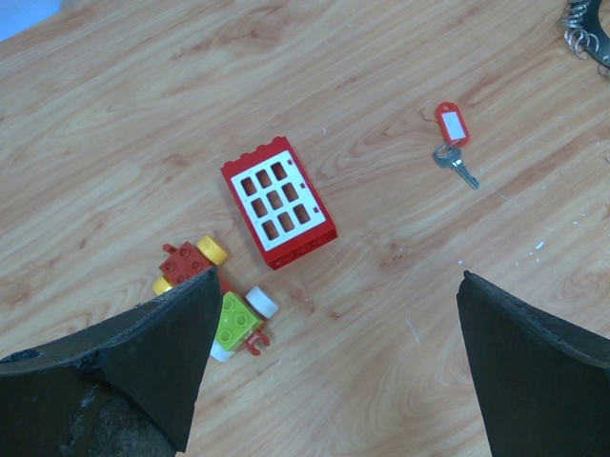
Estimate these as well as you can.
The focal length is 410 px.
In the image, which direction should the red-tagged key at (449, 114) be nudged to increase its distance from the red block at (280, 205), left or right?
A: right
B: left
A
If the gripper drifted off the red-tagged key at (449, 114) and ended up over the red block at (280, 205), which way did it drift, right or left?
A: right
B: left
B
